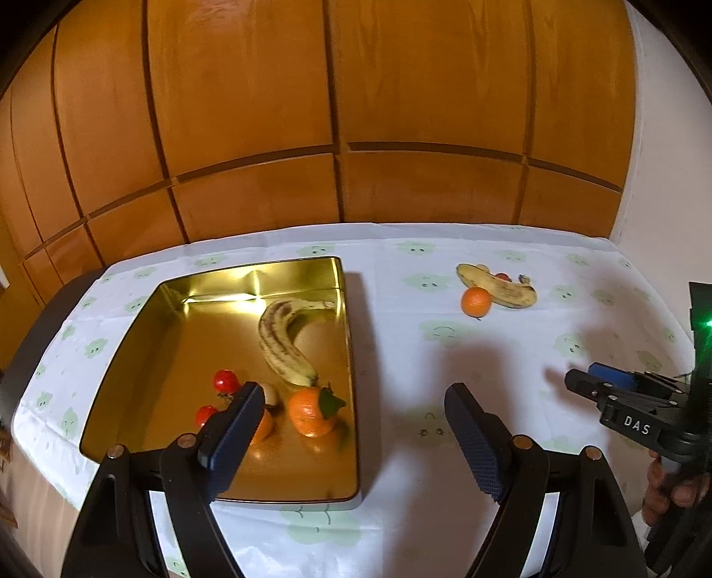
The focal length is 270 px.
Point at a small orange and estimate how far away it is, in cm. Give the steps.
Position in the image: (475, 302)
Edge pixels: (471, 316), (481, 287)
Size in the image = √((481 - 471)² + (316 - 287)²) = 31 px
Actual size ≈ 3.7 cm
Depth = focal length × actual size / size in the image = 270 × 3.7 / 31 = 32.2 cm
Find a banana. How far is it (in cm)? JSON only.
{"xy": [515, 295], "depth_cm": 32.3}
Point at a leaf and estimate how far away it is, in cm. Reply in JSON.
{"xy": [329, 404], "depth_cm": 20.3}
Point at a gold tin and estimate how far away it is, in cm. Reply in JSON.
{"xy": [196, 326], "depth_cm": 33.3}
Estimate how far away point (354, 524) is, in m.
0.16
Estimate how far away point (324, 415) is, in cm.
19.4
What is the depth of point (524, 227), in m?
0.52
